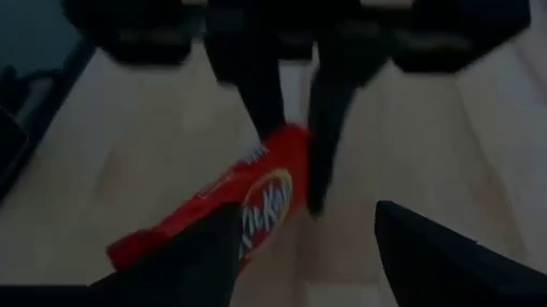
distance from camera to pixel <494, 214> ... 219 mm
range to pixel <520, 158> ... 247 mm
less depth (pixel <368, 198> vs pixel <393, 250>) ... Pixel <393, 250>
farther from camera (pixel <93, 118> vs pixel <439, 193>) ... Pixel <93, 118>
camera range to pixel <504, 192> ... 229 mm
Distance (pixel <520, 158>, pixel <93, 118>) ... 319 mm
